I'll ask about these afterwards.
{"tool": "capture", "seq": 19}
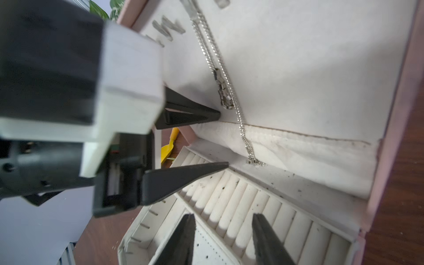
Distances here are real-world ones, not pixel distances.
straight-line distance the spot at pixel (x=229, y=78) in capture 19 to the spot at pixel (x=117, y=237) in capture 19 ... 0.461 m
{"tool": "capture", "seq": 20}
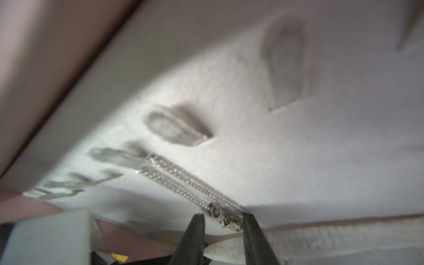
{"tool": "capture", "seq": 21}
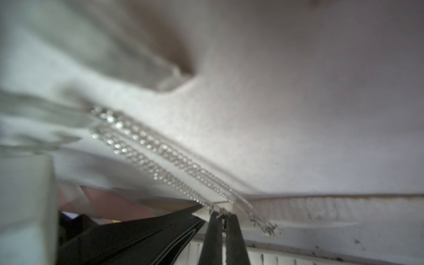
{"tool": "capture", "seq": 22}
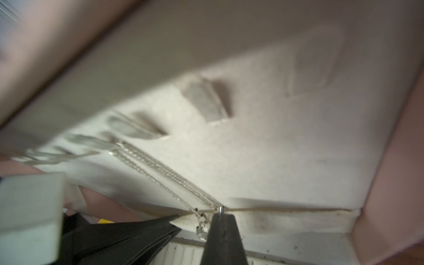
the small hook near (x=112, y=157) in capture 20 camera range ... 0.069 m
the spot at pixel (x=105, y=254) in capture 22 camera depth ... 0.125 m
